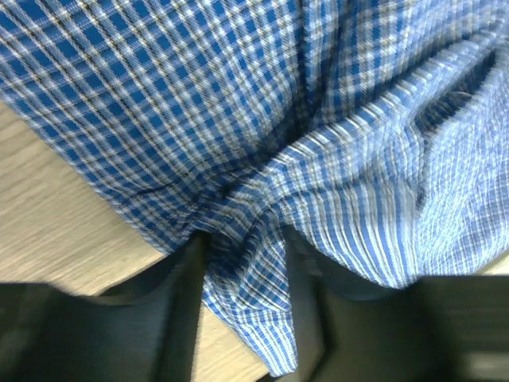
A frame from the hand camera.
Seen from the camera, the blue cloth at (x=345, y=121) lies at a depth of 0.12 metres.
To be in line with the blue cloth, the fingertips should slide 0.04 metres to the right.
